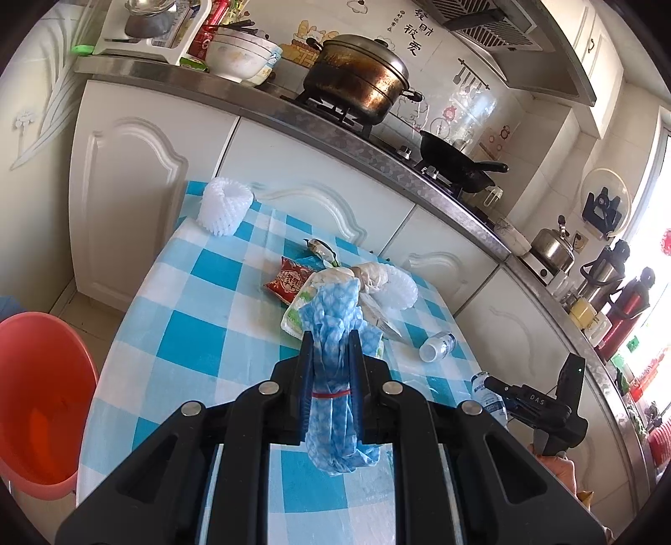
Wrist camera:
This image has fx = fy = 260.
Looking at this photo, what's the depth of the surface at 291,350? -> Looks like 257 mm.
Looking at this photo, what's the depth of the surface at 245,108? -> Looks like 352 mm.
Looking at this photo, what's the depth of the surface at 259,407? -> Looks like 69 mm.
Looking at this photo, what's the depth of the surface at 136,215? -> Looks like 441 mm.
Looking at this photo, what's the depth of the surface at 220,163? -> Looks like 428 mm.
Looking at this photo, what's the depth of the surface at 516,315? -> Looks like 605 mm.
